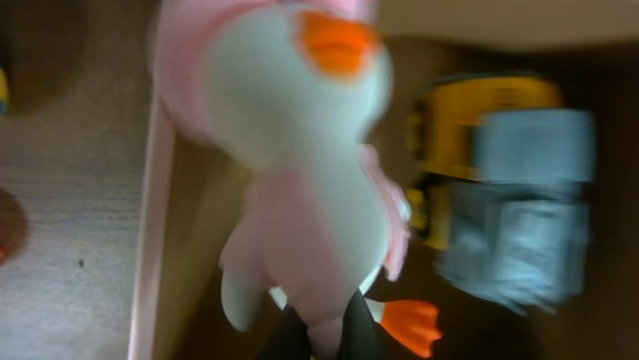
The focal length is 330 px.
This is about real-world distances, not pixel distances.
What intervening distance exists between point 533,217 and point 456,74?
9.7 centimetres

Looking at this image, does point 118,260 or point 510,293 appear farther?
point 118,260

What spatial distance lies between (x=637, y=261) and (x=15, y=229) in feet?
1.120

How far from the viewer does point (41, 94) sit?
0.198 m

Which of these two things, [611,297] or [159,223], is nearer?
[159,223]

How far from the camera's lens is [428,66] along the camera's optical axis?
0.186 metres

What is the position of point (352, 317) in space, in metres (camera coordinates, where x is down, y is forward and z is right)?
(0.030, 0.070, 0.008)

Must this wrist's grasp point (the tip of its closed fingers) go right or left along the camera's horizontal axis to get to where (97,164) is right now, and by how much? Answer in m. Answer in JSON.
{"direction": "left", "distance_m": 0.139}

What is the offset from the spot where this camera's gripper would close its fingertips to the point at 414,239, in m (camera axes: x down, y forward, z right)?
(0.003, 0.107, 0.061)

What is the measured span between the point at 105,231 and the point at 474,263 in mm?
218

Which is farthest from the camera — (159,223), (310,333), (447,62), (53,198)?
(53,198)

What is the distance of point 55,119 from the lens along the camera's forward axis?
7.88 inches

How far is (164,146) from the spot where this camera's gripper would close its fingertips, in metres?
0.065

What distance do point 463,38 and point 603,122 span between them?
80 millimetres

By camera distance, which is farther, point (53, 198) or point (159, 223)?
point (53, 198)

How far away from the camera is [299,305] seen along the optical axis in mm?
73

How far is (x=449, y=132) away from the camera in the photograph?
14.7 centimetres

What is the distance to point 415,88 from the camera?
0.616 ft

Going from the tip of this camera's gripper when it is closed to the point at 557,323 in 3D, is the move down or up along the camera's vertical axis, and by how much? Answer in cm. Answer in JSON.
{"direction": "down", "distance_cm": 3.9}

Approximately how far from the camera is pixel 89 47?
0.193 metres

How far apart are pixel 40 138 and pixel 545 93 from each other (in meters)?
0.281

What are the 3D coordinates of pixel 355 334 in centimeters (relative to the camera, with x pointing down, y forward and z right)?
(3.0, 6.3, 0.8)

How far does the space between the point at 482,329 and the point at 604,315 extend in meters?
0.079

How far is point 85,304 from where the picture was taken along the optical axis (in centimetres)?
21.9

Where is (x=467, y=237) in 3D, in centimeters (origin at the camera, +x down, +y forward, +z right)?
(2.5, 13.6, 6.4)

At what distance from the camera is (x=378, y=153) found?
0.640ft

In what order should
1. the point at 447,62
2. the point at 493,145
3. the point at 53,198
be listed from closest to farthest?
the point at 493,145 → the point at 447,62 → the point at 53,198
